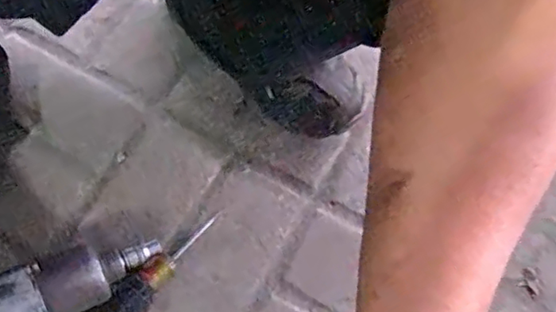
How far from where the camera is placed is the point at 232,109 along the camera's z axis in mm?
665

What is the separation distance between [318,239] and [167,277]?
166 millimetres

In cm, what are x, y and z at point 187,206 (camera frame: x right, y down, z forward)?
(-10.1, 5.6, 63.0)

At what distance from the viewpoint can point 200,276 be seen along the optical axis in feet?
1.979

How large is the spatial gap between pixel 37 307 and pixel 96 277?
0.058 meters

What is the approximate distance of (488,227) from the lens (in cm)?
24.4

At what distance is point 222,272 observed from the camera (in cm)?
60.6

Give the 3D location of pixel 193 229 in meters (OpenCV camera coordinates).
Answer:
(-0.093, 0.080, 0.619)

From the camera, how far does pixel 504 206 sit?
0.242 m

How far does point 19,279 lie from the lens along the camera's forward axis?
514mm

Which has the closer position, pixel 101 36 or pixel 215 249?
pixel 215 249

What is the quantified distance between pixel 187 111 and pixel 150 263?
18.6cm

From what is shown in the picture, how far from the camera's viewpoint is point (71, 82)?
0.680 metres

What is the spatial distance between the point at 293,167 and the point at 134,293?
0.222 meters

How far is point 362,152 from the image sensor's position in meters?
0.678

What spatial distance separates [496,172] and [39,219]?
1.660ft

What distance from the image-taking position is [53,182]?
24.51 inches

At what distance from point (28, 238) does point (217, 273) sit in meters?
0.203

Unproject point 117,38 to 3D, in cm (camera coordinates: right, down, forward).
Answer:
(-19.4, -14.1, 70.0)
